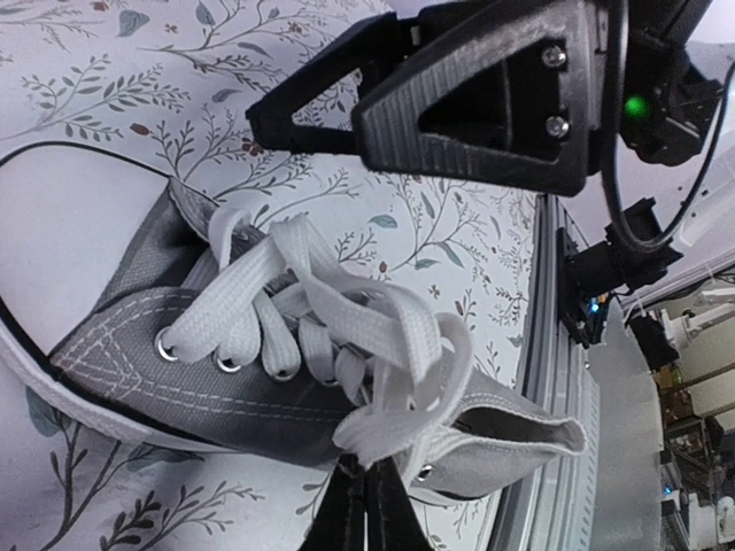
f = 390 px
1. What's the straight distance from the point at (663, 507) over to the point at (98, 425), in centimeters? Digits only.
79.7
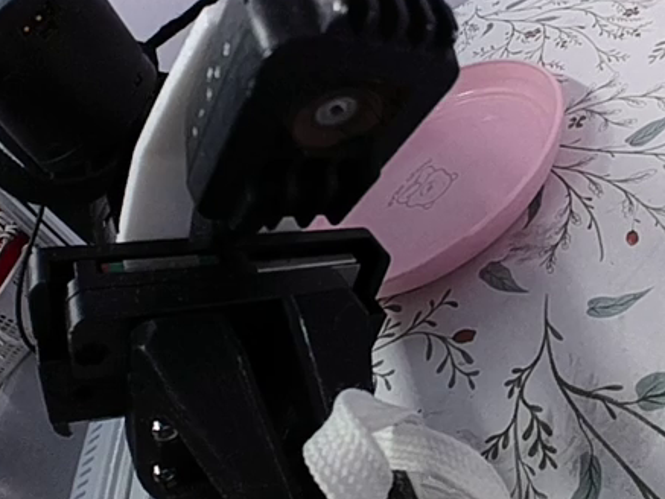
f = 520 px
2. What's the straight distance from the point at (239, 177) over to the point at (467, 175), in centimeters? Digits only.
22.6
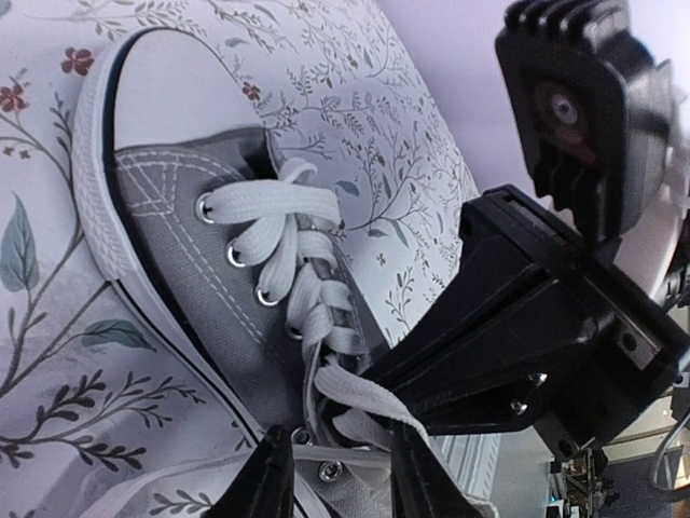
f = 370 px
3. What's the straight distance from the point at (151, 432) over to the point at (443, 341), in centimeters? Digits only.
10.0
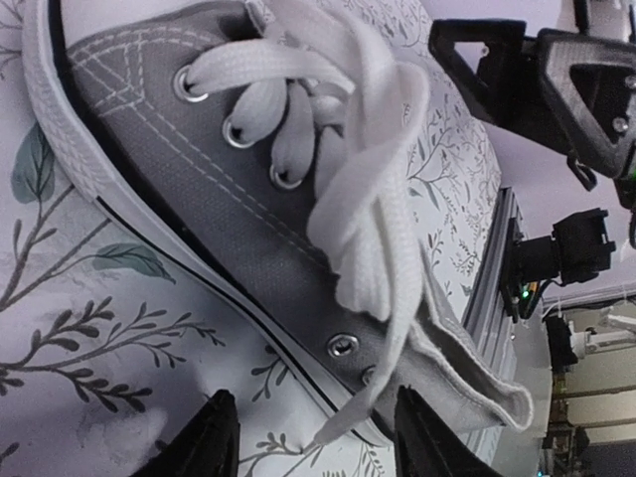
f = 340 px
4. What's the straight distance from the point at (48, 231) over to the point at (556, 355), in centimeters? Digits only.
97.8
